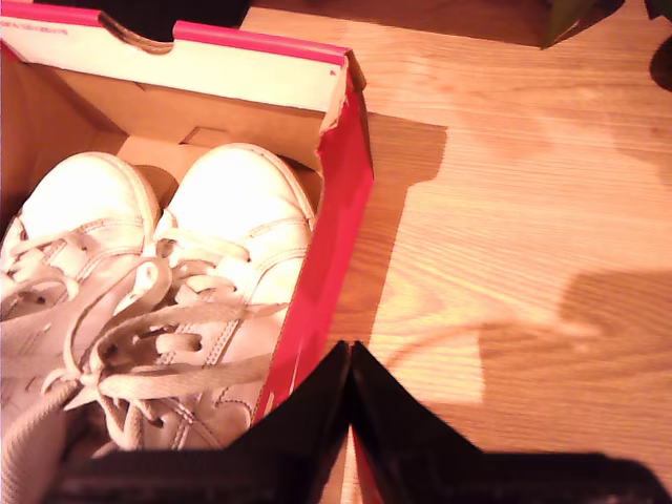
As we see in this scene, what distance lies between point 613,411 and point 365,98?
9.30 inches

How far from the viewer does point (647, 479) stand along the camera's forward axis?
0.176 feet

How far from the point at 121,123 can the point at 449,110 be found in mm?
221

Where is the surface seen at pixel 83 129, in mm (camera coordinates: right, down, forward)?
(-178, -85, 331)

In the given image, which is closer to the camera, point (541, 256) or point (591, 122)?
point (541, 256)

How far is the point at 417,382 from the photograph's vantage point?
255 millimetres

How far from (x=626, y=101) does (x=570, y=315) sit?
144 mm

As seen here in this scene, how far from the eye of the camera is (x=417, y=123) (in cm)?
31.4

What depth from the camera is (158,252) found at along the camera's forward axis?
0.24 m

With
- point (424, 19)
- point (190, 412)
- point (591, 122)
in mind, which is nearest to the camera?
point (190, 412)

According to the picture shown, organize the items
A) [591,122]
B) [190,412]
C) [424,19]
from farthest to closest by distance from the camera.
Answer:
[424,19], [591,122], [190,412]

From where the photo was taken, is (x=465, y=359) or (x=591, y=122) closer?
(x=465, y=359)

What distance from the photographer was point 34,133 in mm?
299

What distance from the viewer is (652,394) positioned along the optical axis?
23.6 centimetres

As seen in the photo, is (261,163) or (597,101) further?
(597,101)

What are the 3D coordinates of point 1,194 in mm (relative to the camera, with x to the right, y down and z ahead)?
(-209, -35, 293)

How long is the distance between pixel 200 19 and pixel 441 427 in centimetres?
37.5

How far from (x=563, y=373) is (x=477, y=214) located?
3.87 inches

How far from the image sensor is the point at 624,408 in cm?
23.6

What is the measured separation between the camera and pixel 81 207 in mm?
270

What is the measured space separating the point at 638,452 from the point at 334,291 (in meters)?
0.17

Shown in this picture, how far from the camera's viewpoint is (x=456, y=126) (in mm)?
308

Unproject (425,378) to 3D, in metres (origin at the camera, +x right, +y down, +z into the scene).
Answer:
(0.044, 0.067, 0.255)
